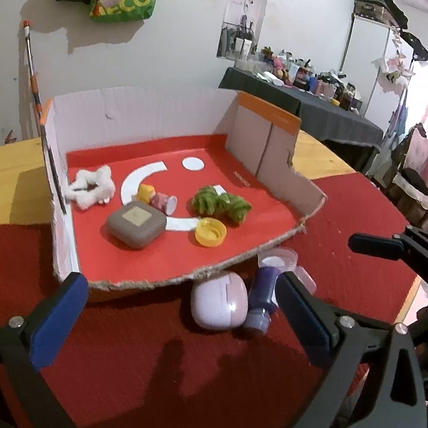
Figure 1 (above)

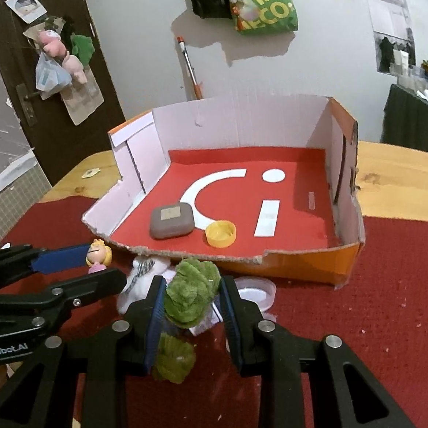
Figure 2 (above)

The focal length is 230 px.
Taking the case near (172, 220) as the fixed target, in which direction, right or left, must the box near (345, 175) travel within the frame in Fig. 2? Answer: left
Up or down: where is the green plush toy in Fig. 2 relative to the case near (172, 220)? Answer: down
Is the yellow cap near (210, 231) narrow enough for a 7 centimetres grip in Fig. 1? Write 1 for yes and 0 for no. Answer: 1
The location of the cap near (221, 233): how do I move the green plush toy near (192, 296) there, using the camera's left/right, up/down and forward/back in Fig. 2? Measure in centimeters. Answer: right: 3.0 centimetres, up: 2.4 centimetres, forward: 12.6 centimetres
